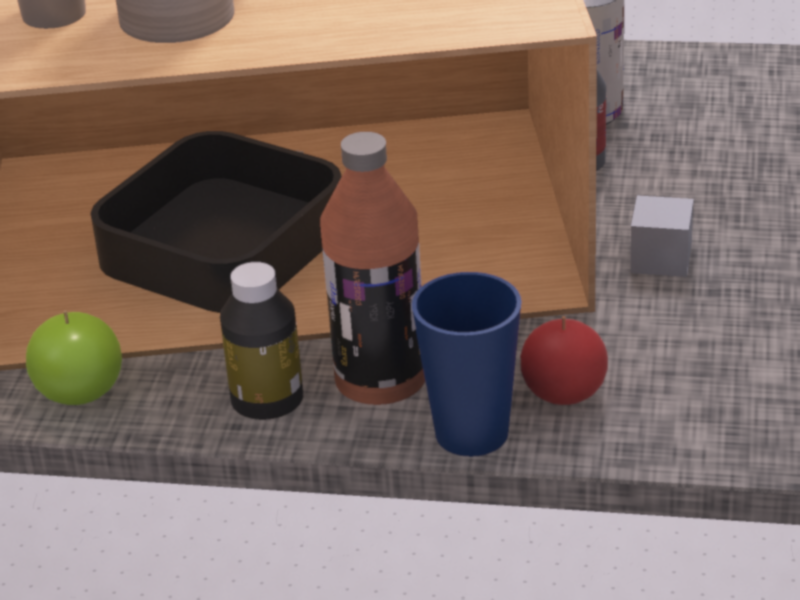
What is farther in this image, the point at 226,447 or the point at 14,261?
the point at 14,261

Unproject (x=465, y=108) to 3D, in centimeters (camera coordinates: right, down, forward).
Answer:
(5.7, -16.6, 171.1)

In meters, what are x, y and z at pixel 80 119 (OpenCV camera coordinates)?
(-0.272, -0.154, 1.681)

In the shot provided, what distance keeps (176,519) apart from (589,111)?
1.20 m

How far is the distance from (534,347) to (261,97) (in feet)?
1.44

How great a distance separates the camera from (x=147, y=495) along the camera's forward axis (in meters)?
2.47

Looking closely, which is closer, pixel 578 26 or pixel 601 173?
pixel 578 26

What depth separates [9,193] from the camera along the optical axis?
64.89 inches

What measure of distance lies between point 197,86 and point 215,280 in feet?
0.86

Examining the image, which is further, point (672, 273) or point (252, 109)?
point (252, 109)

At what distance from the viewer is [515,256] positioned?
1531 mm

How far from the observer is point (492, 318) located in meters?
1.34

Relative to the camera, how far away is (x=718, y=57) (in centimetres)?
178.5

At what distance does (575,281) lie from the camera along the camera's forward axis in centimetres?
149.9

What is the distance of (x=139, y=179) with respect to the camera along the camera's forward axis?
1574 millimetres

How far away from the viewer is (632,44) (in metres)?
1.81

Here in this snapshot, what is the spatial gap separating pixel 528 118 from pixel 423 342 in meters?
0.46
